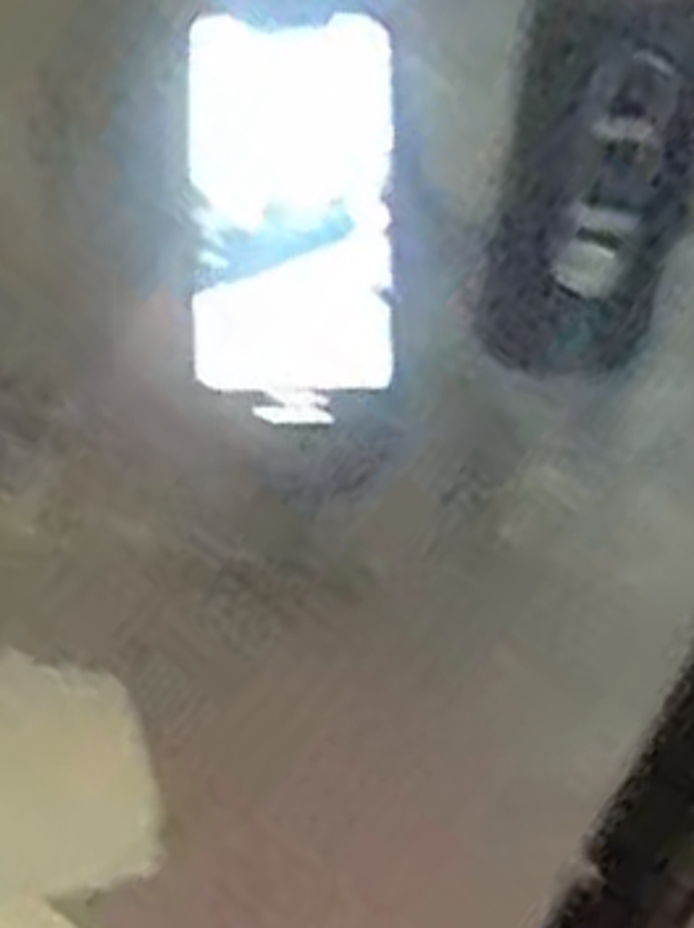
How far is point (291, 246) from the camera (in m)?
0.65
